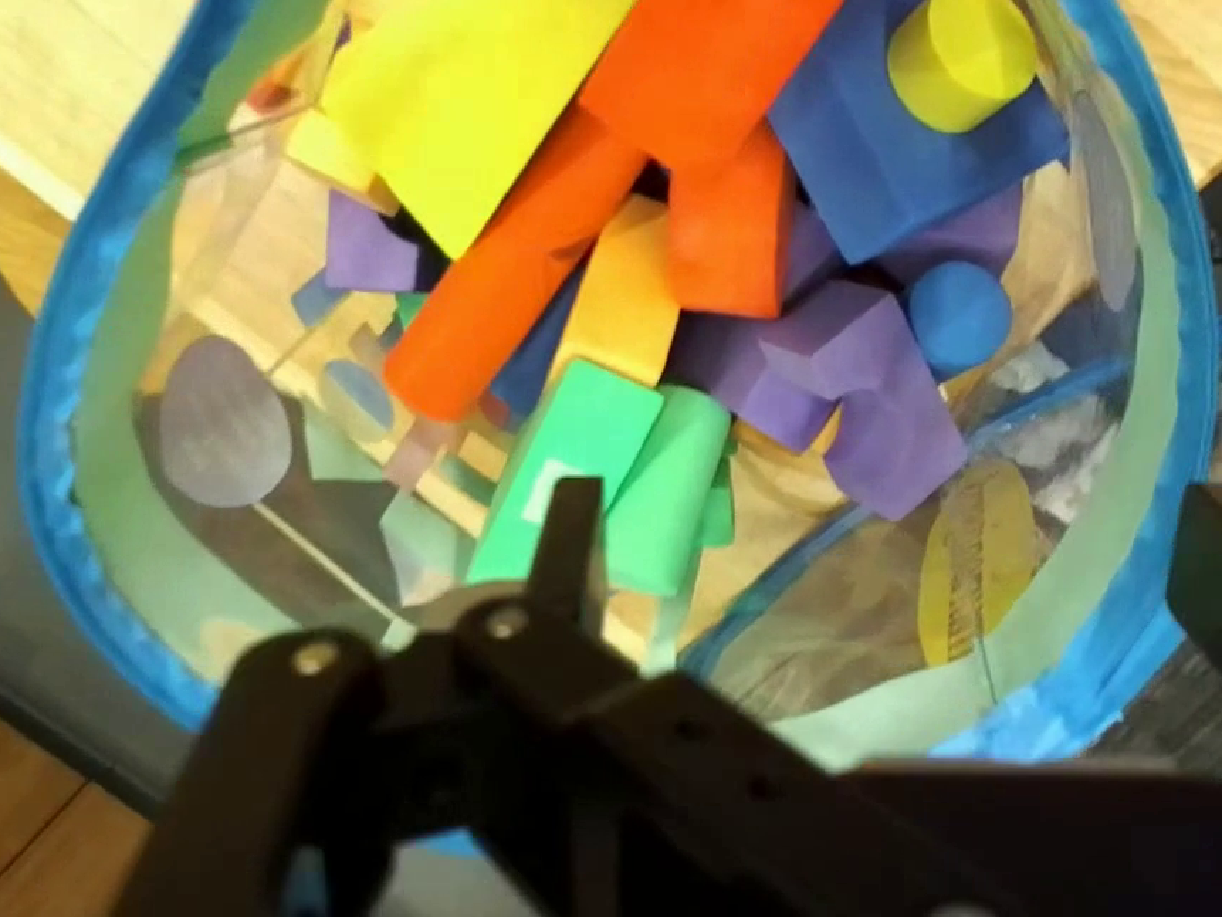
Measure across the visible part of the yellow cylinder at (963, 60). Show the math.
Physical size: about 3.5 cm
Edges: (917, 8), (1003, 106)
Size in the image = sqrt((1003 - 917)^2 + (106 - 8)^2) = 130 px
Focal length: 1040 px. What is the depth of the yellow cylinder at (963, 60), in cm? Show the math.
Distance from the camera = focal length * physical size / size in the image = 1040 * 3.5 / 130 = 28.0 cm
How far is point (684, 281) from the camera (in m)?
0.368
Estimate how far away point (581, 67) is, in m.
0.324
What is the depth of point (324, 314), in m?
0.426
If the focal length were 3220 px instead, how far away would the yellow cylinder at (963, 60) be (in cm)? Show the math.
Distance from the camera = focal length * physical size / size in the image = 3220 * 3.5 / 130 = 86.7 cm
